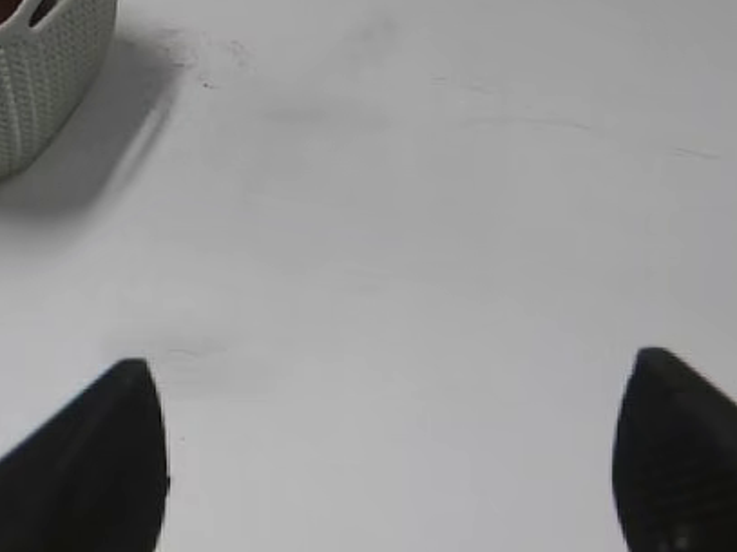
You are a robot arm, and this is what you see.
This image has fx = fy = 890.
### What distance separates the surface at (241, 221) from the camera?
(1) 196 millimeters
(2) 401 millimeters
(3) 281 millimeters
2

### What distance separates the surface at (363, 332) from the camera?
(1) 224 millimeters
(2) 134 millimeters
(3) 373 millimeters
(4) 81 millimeters
3

### What distance separates the surface at (516, 471) from the camera?
(1) 341 millimeters
(2) 570 millimeters
1

### What distance separates the surface at (437, 534) from the camera?
(1) 635 millimeters
(2) 325 millimeters
2

### What distance separates the surface at (31, 232) from the camera?
(1) 389 millimeters
(2) 595 millimeters
(3) 910 millimeters
1

### What distance separates the surface at (301, 335) from the camera?
(1) 116 millimeters
(2) 369 millimeters
(3) 207 millimeters
(4) 657 millimeters
2

### What's the camera's distance to the surface at (634, 505)?
(1) 61 millimeters
(2) 116 millimeters
2

